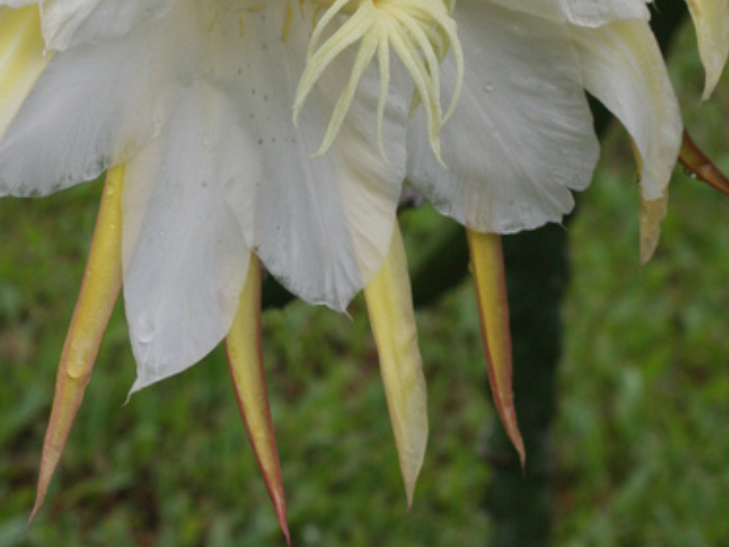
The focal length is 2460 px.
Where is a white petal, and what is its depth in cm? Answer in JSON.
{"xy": [182, 237], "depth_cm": 58.3}
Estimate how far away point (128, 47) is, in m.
0.569
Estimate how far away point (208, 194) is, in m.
0.586
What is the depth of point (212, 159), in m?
0.588
